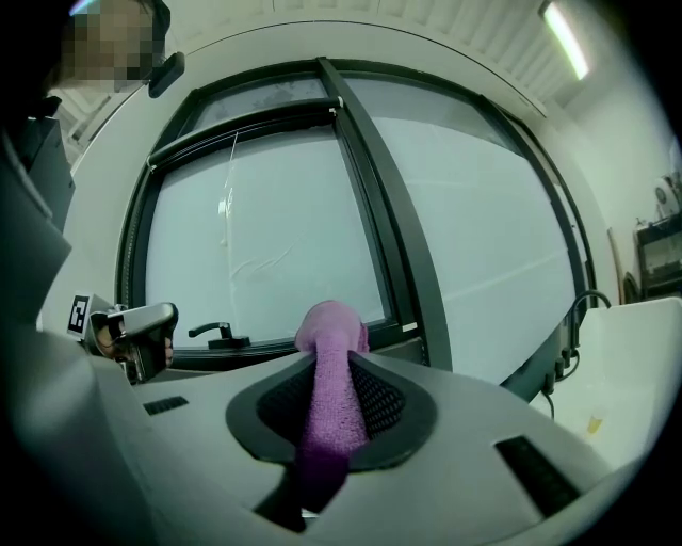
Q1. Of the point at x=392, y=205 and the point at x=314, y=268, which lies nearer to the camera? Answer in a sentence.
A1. From the camera's viewpoint, the closer of the point at x=392, y=205 and the point at x=314, y=268 is the point at x=392, y=205.

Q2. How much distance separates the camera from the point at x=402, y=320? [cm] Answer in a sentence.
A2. The camera sees the point at x=402, y=320 at a depth of 31.2 centimeters.

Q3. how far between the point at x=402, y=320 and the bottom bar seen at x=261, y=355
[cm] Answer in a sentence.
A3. The distance separating the point at x=402, y=320 and the bottom bar seen at x=261, y=355 is roughly 30.2 centimeters.

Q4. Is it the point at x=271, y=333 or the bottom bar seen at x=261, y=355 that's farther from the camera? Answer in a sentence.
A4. When the point at x=271, y=333 and the bottom bar seen at x=261, y=355 are compared by camera distance, the farther is the point at x=271, y=333.

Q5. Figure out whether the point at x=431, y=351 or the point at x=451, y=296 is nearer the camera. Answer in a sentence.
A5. Of the point at x=451, y=296 and the point at x=431, y=351, the camera is closer to the point at x=431, y=351.

